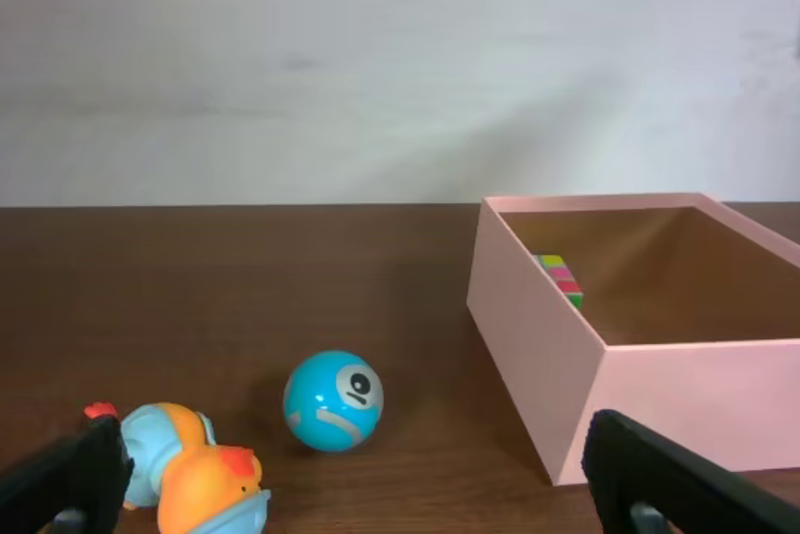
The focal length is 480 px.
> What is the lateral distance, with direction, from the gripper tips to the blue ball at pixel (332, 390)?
left by 0.015 meters
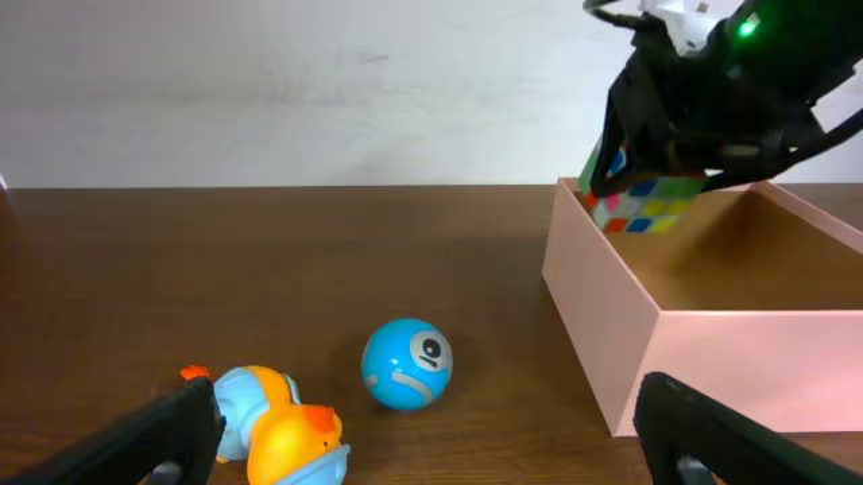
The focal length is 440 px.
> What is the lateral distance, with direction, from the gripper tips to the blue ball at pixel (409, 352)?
left by 0.013 meters
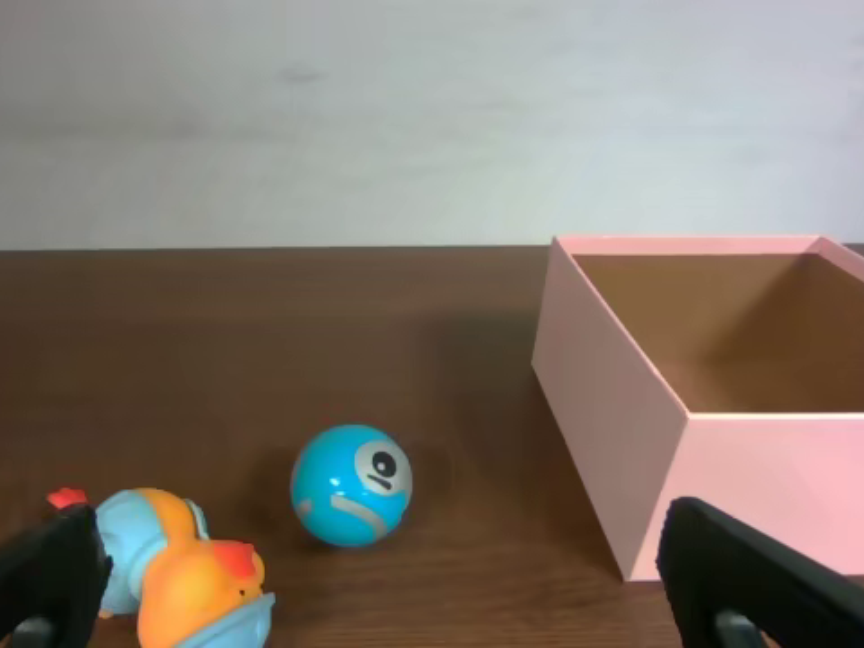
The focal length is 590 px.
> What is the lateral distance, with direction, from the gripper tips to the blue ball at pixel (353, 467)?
left by 0.015 meters
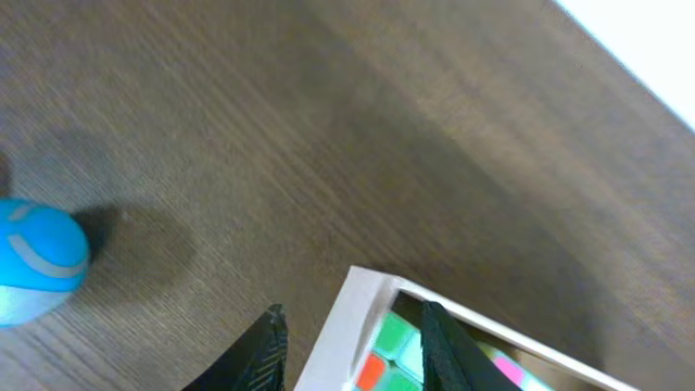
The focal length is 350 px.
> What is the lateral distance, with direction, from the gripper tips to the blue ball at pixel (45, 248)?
left by 0.138 meters
